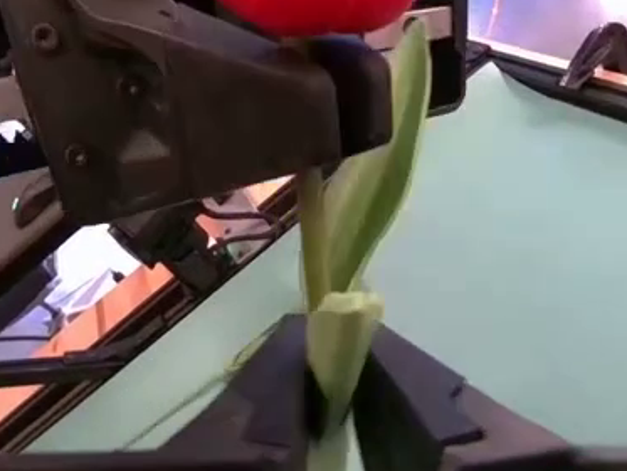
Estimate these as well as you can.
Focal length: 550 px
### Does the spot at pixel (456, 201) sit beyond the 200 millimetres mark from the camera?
yes

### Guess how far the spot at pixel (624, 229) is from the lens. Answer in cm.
About 38.9 centimetres.

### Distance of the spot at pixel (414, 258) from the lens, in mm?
About 473 millimetres.

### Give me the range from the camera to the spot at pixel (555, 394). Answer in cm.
Approximately 33.9 centimetres.

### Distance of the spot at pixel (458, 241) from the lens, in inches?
It's about 18.1 inches away.

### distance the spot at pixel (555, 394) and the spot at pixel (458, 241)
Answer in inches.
6.1 inches or so.

